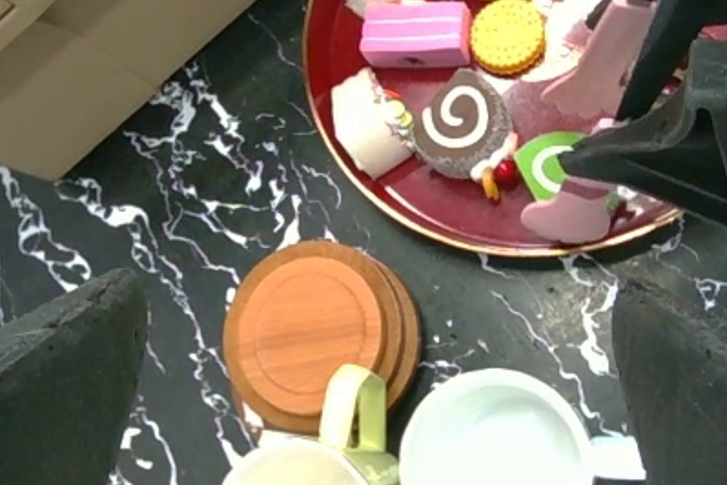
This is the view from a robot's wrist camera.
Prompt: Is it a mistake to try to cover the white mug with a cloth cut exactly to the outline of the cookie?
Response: yes

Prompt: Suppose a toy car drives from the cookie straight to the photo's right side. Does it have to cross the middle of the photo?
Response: no

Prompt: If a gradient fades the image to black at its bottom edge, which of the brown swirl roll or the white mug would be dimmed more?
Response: the white mug

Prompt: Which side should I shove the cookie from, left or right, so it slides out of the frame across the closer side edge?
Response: left

